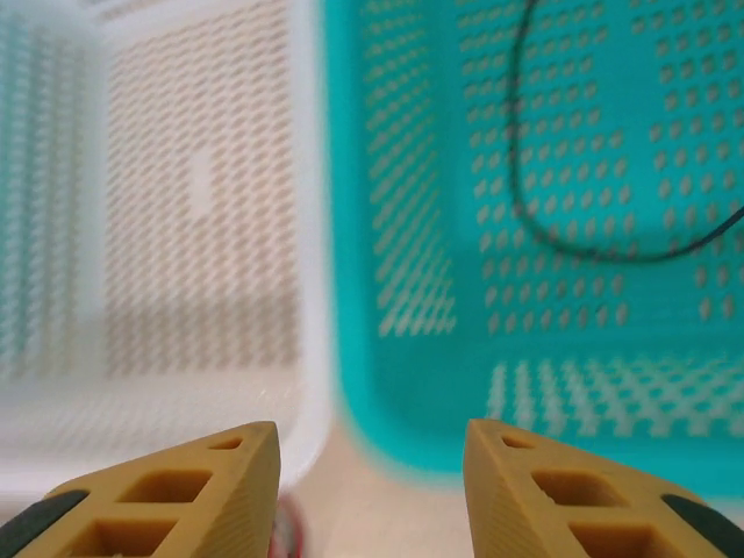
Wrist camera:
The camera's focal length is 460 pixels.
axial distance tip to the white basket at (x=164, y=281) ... 21.2 centimeters
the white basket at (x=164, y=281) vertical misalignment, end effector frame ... 7.4 centimeters down
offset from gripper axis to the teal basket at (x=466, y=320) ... 5.1 centimeters right, then 6.2 centimeters down
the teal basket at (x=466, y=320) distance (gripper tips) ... 16.7 centimeters
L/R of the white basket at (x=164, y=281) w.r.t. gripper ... left
